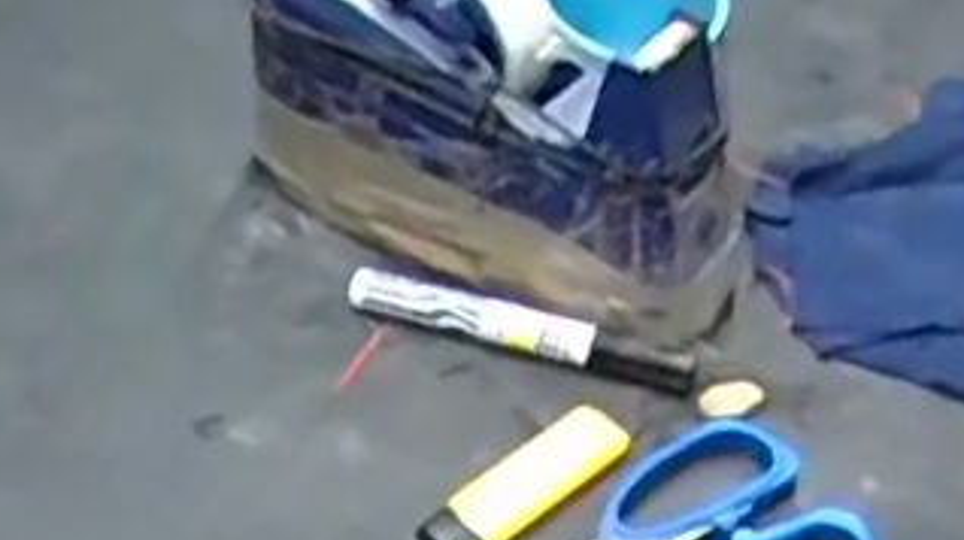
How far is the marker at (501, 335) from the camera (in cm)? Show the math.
Edge pixels: (348, 284), (697, 374)
Physical span across the line of sight ≈ 13.3 cm
Span in pixels = √((697 − 348)² + (374 − 284)²) = 360 px
Focal length ≈ 1780 px
Distance = focal length × physical span ÷ span in pixels = 1780 × 13.3 ÷ 360 = 65.8 cm
